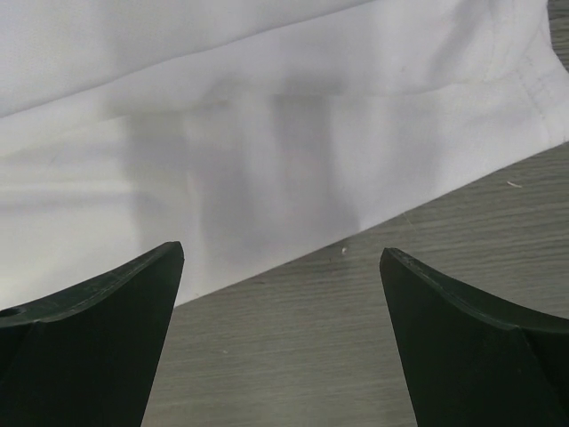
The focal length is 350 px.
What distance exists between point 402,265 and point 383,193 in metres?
0.065

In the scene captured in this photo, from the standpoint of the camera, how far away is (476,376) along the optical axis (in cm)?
7.5

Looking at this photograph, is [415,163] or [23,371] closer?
[23,371]

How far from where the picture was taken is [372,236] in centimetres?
18.6

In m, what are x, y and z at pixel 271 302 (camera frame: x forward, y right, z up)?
(0.194, -0.008, -0.049)

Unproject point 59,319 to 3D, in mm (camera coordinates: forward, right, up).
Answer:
(69, -46, -22)

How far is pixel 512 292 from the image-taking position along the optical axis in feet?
0.652

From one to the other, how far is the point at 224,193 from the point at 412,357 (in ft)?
0.365

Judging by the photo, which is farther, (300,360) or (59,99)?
(300,360)

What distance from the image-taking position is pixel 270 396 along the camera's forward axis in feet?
0.692

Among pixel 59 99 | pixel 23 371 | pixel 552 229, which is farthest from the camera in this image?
pixel 552 229

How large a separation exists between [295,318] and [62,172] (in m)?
0.142

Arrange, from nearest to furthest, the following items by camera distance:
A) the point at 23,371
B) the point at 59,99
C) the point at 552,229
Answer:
the point at 23,371 < the point at 59,99 < the point at 552,229

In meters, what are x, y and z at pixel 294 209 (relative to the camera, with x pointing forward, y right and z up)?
(0.180, 0.005, 0.002)

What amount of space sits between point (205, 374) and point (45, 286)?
0.331ft

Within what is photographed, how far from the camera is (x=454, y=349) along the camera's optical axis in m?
0.085

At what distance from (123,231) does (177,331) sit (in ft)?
0.210

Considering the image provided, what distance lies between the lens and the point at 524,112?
171 mm

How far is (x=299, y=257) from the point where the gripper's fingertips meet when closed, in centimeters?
3.9

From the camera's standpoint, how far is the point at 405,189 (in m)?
0.179

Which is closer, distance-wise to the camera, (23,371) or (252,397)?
(23,371)

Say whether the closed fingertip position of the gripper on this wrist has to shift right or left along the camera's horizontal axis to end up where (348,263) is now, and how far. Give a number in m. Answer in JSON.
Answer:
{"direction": "right", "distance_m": 0.037}

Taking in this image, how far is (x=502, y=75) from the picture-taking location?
6.52 inches

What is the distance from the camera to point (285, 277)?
19.0cm

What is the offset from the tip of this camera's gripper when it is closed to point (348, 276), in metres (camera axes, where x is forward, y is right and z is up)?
(0.042, 0.037, -0.017)

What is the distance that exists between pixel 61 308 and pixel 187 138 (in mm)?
107

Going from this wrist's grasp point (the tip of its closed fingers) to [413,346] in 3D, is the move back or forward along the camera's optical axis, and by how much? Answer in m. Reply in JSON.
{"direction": "back", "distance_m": 0.038}
